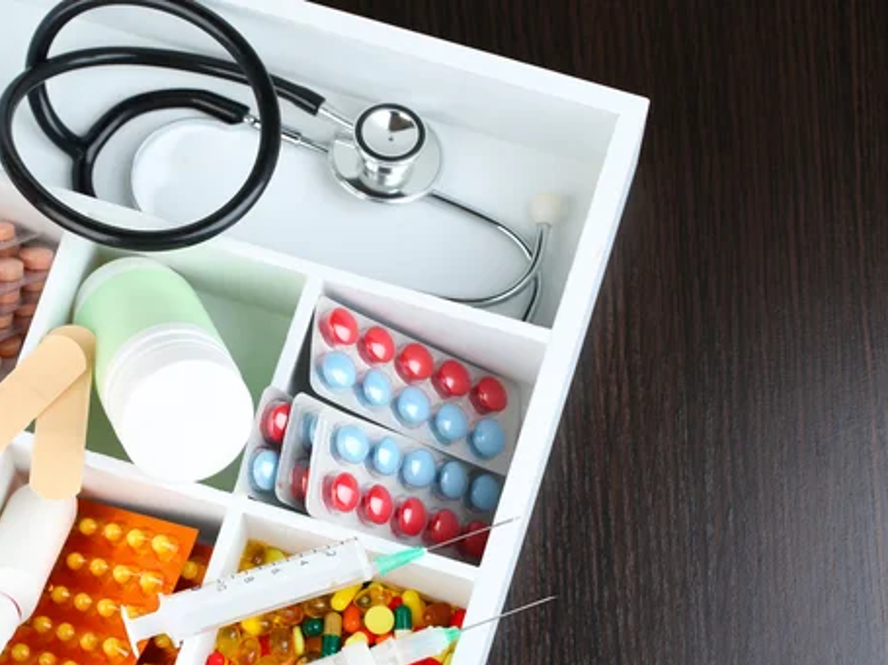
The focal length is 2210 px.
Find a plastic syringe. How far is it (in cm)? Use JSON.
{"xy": [270, 587], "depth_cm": 80.2}
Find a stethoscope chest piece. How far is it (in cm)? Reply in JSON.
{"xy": [387, 155], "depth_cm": 86.3}
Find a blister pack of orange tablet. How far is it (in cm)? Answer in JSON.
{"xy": [94, 605], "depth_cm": 83.4}
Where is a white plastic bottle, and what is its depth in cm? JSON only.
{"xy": [10, 576], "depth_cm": 80.9}
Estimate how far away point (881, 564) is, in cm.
94.9
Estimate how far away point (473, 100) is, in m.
0.871
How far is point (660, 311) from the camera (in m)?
0.958
